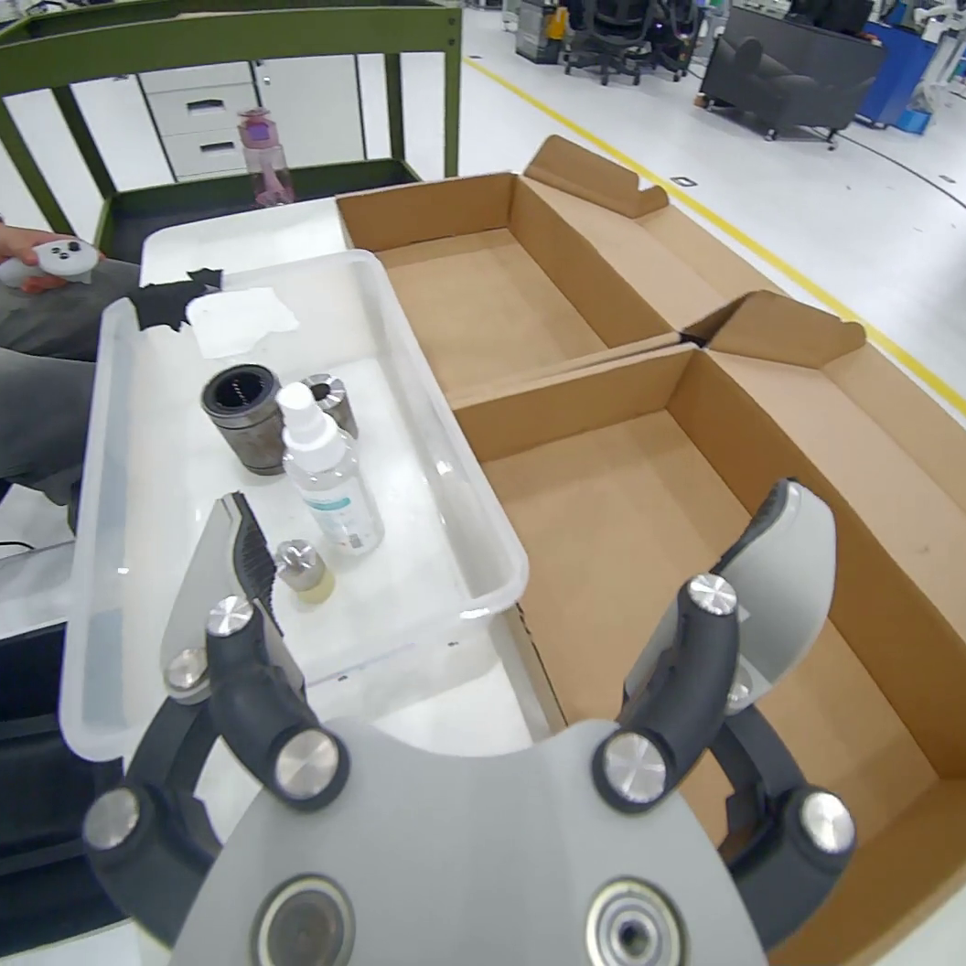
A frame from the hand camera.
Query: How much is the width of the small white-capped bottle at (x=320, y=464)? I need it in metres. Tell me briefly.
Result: About 0.036 m, judging by the image.
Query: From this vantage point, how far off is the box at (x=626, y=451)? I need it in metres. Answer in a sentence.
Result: The box at (x=626, y=451) sits about 0.363 m away.
